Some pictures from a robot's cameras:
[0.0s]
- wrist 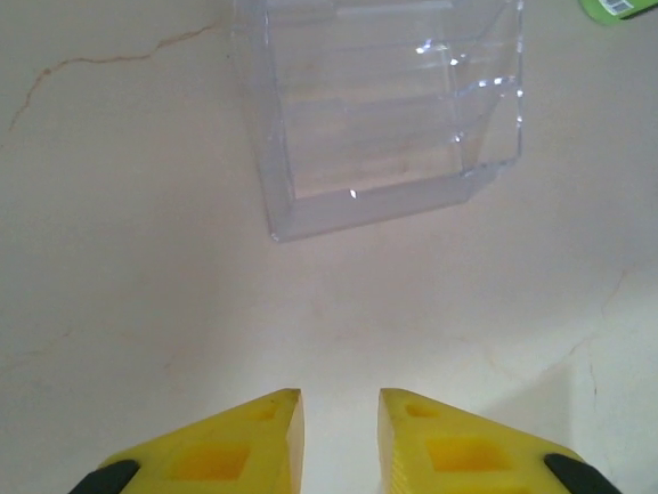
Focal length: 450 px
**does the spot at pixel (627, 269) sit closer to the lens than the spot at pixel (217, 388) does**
no

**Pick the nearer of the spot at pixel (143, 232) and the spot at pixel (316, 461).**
spot at pixel (143, 232)

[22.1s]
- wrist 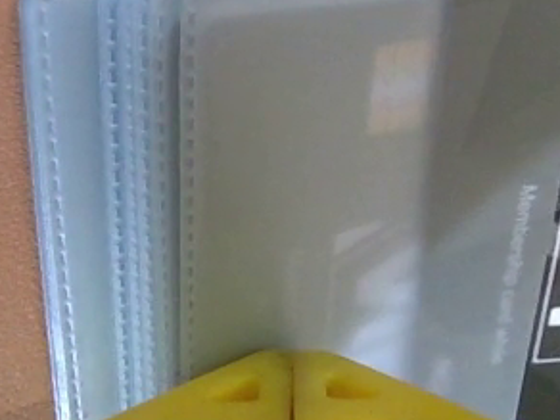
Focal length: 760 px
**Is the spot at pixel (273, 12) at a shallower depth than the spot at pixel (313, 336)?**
yes

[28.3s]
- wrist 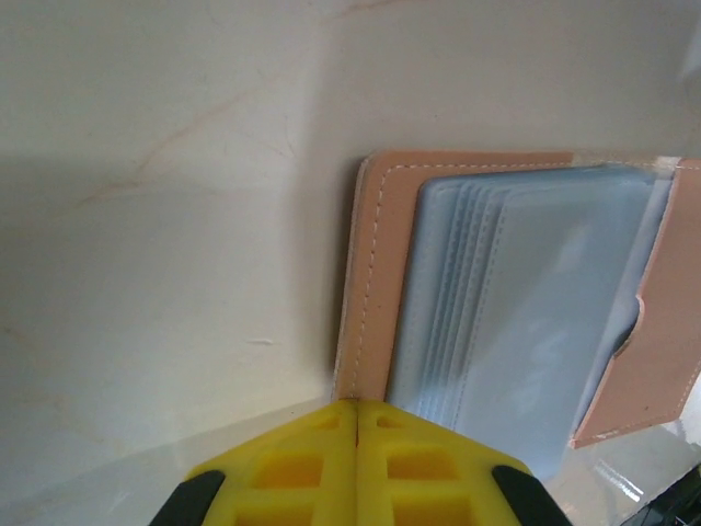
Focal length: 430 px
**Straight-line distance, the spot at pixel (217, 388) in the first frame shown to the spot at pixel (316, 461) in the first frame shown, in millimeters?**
64

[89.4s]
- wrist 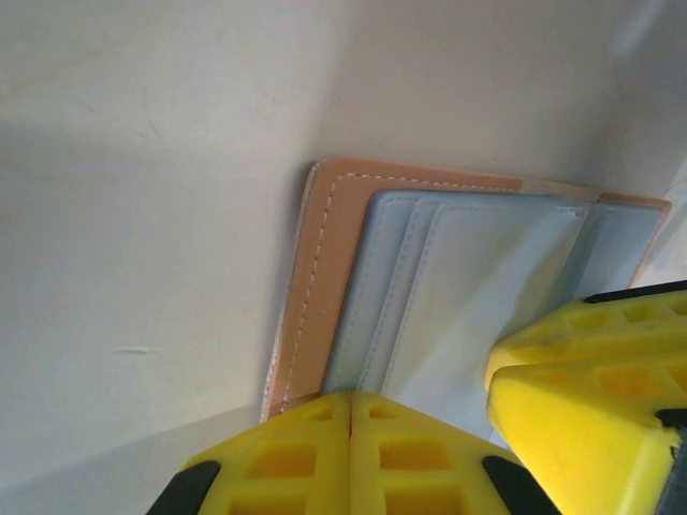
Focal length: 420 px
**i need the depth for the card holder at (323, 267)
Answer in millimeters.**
77

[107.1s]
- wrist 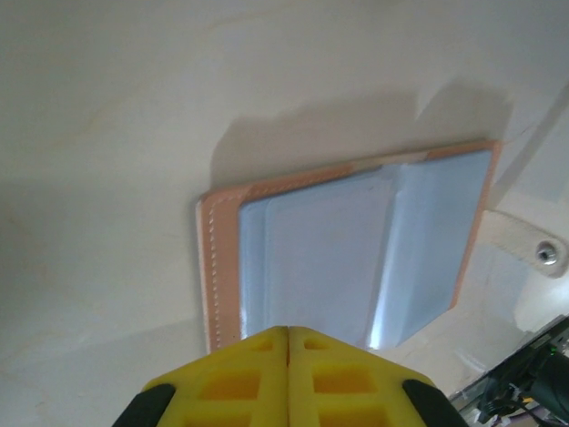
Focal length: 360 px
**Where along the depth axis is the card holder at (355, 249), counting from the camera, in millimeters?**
148

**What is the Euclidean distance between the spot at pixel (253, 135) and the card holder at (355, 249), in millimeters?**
69

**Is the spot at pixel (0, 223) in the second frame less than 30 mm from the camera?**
no

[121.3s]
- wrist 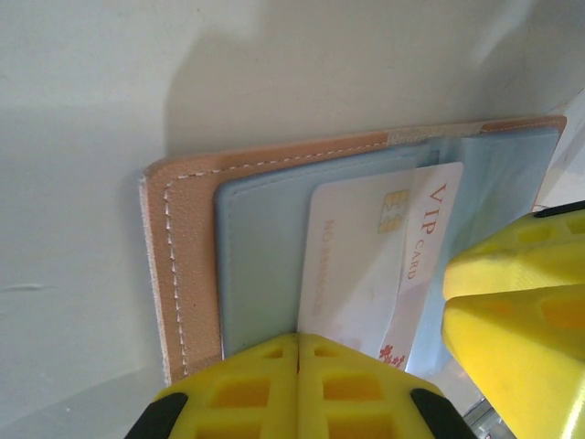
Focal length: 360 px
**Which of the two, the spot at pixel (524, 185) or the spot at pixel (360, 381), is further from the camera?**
spot at pixel (524, 185)

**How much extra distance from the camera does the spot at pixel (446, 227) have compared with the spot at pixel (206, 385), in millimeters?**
50

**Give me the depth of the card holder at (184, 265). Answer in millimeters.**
68

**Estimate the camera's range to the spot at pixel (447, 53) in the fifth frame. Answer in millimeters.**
139

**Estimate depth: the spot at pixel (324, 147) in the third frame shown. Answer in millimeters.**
69

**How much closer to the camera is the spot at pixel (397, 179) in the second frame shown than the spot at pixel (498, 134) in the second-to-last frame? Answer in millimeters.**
91

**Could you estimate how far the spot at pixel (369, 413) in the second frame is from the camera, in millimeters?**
77

